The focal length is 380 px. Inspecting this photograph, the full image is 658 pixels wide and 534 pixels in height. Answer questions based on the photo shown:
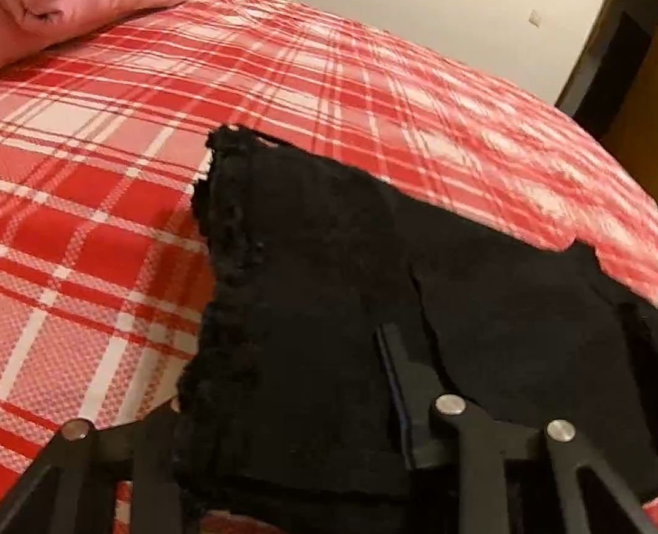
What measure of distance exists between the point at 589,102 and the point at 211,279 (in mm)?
4835

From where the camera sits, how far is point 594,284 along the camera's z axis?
253 millimetres

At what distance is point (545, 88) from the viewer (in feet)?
6.755

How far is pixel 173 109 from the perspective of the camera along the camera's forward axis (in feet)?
0.832

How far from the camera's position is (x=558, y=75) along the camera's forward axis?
1.977 m

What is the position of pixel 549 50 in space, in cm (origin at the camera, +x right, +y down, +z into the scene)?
(148.0, -139.1, 186.6)

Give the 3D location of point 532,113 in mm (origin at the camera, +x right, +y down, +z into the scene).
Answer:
(599, -436, 916)

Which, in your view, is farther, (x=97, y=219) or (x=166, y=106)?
(x=166, y=106)

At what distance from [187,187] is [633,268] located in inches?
19.95

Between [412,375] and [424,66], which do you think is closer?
[412,375]

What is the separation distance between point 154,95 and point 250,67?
6.25 inches

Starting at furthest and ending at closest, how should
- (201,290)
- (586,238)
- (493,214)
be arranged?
1. (586,238)
2. (493,214)
3. (201,290)

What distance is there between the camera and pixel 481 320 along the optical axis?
17.5cm

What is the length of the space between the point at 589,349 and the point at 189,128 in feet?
1.003

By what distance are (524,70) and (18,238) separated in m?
2.670

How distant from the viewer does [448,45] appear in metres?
1.918

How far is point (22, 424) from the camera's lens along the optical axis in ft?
0.300

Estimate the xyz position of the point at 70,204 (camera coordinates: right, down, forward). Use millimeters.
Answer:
(-131, -30, 157)

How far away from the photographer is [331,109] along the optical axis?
35.9cm

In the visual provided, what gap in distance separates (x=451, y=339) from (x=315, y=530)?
0.110 metres

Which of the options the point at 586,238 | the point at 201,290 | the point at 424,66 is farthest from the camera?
the point at 424,66

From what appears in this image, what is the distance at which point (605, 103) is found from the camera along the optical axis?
3.062m

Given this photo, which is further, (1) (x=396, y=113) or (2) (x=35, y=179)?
(1) (x=396, y=113)
